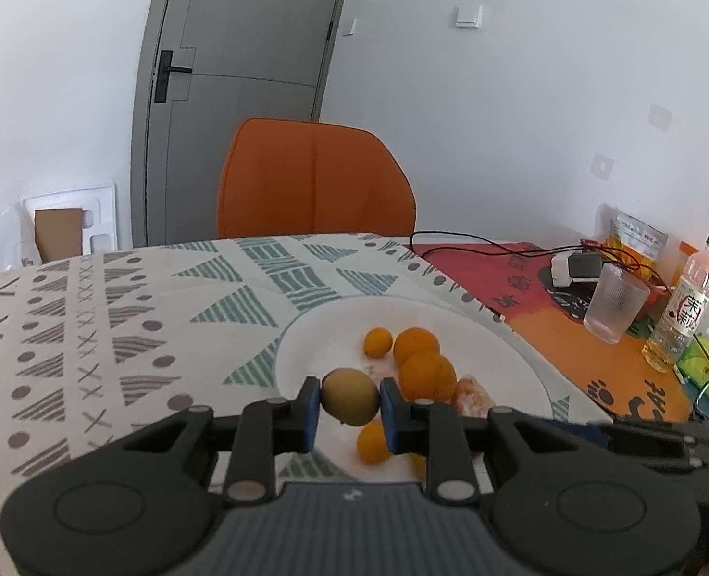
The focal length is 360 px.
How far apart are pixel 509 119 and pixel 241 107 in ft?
3.766

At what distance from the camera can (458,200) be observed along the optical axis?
1.043 metres

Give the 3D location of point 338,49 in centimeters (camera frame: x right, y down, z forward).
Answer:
(-7.6, -114.3, 143.8)

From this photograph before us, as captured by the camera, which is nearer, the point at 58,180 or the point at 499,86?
the point at 499,86

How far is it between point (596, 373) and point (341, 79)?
1.569 metres

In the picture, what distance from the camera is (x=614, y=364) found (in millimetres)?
385

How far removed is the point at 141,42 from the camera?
1003 millimetres

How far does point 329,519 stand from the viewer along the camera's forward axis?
5.0 cm

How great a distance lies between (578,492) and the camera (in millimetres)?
50

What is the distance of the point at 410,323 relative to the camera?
0.315 m

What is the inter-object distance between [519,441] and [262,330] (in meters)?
0.260

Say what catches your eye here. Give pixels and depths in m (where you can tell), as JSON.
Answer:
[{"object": "orange chair", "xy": [315, 178], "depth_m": 0.780}, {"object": "bottle", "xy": [683, 307]}, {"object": "greenish-brown kiwi", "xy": [350, 395], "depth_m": 0.131}, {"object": "glass", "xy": [615, 307]}, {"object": "white plate", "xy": [495, 341], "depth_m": 0.298}, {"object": "patterned tablecloth", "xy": [116, 317], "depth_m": 0.270}]

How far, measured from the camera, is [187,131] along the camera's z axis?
1.330 m

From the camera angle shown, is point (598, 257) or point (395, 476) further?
point (598, 257)

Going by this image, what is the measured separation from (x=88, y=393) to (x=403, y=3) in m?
1.512

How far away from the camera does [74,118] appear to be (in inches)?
39.38

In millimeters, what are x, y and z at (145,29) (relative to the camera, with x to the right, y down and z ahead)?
(-839, -1064, 975)

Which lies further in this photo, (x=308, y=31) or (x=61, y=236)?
(x=308, y=31)
